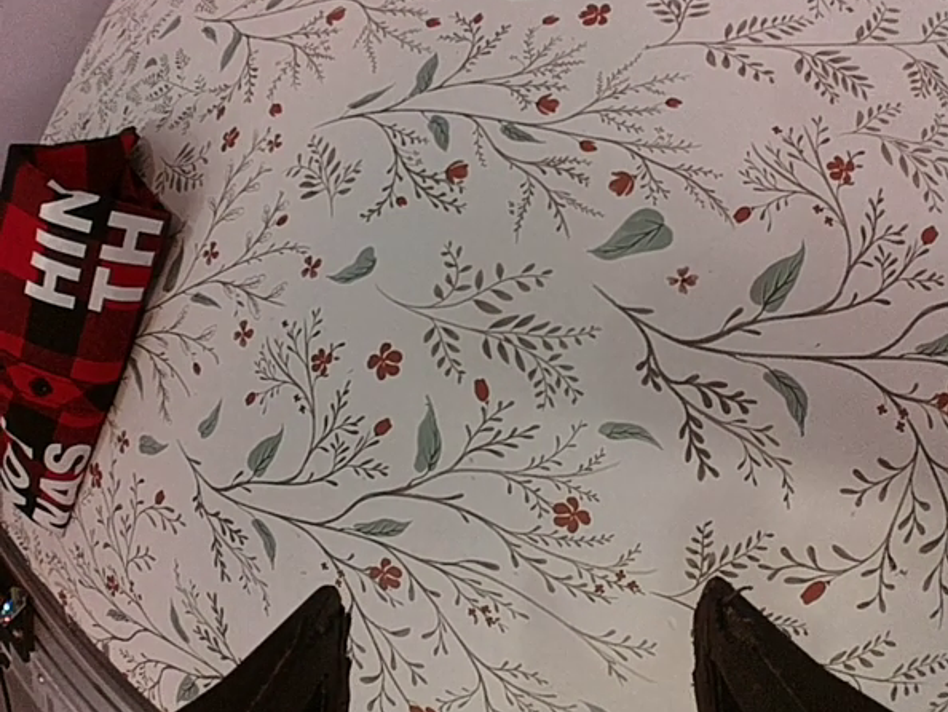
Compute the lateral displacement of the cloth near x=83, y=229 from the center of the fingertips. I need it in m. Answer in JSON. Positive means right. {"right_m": -0.241}
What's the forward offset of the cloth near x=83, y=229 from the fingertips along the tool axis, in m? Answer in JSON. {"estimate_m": 0.176}
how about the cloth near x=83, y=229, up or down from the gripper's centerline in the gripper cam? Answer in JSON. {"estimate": "up"}
